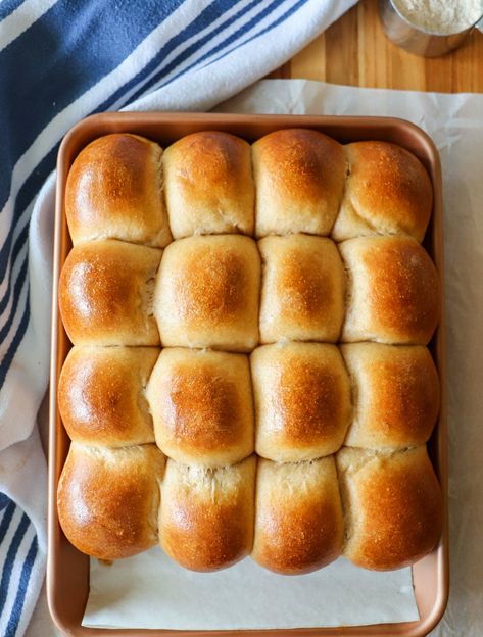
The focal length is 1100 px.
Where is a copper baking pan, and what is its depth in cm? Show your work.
Position in the image: (247, 129)
Endpoints: (223, 631), (251, 116)
Span in the image = √((251 - 223)² + (631 - 116)²) = 516 px
True span ≈ 32.8 cm
Depth = focal length · true span / span in the image = 1100 · 32.8 / 516 = 69.9 cm
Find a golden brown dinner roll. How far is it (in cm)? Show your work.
Position in the image: (389, 506)
Endpoints: (381, 451), (396, 568)
Span in the image = √((396 - 381)² + (568 - 451)²) = 118 px
True span ≈ 7.1 cm
Depth = focal length · true span / span in the image = 1100 · 7.1 / 118 = 66.2 cm
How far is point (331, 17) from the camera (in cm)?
74.4
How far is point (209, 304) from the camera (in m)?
0.65
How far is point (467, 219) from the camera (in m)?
0.76
